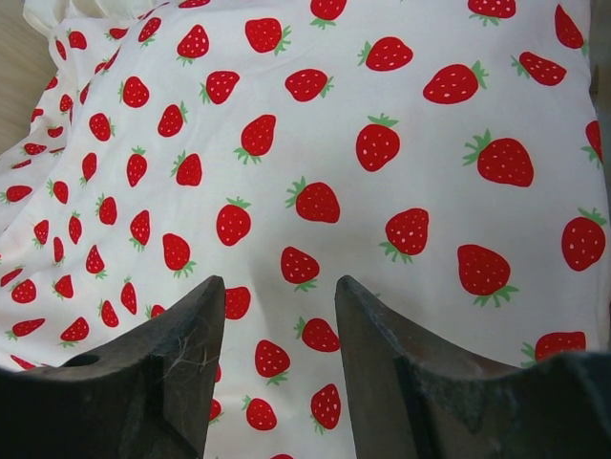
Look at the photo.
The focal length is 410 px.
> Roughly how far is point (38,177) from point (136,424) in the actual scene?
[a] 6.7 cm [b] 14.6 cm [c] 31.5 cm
[c]
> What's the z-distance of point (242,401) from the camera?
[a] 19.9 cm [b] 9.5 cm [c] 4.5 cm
[a]
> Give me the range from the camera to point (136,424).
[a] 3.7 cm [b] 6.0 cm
[b]
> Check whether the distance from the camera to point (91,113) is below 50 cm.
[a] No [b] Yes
[b]
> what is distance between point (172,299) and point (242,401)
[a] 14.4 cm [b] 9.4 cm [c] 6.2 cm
[c]
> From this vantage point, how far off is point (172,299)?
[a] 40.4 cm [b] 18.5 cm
[b]
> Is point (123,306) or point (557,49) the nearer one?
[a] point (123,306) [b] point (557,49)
[b]
